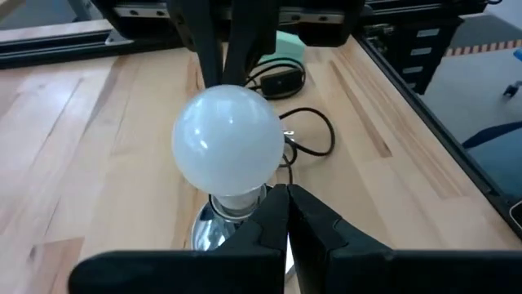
The width across the bulb works out to 2 inches.
